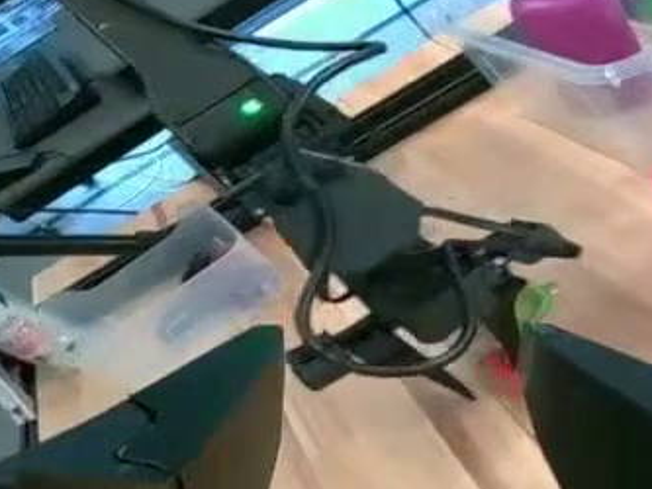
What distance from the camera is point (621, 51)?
0.476 meters

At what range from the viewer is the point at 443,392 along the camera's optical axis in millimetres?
452

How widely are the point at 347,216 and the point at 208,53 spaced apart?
0.143m

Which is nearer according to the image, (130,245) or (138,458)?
(138,458)

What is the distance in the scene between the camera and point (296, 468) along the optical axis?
1.576ft

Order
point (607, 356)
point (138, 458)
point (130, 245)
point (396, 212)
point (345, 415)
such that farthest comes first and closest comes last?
point (130, 245) → point (345, 415) → point (396, 212) → point (607, 356) → point (138, 458)

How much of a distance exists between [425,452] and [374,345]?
9.0cm

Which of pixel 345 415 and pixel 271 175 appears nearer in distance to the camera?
pixel 271 175

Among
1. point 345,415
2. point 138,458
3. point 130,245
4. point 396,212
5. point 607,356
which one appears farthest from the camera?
point 130,245

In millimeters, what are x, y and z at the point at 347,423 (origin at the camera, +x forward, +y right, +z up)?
(480, 16, -132)

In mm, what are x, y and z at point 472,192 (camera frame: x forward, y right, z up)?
(585, 131, 46)

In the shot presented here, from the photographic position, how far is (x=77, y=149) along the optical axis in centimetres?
95.6

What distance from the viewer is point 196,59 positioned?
0.394 m

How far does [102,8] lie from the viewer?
1.351 feet

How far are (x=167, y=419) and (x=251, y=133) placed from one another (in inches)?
12.53

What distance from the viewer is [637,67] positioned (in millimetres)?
393

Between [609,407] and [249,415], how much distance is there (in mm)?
40

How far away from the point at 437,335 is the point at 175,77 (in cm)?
21.7

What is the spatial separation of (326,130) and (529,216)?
22.4 centimetres

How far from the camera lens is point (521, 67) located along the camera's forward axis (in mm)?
469

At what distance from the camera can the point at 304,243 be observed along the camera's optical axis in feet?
1.127

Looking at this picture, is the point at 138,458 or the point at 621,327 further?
the point at 621,327

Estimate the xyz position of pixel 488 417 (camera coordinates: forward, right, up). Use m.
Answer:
(0.420, 0.105, -0.112)
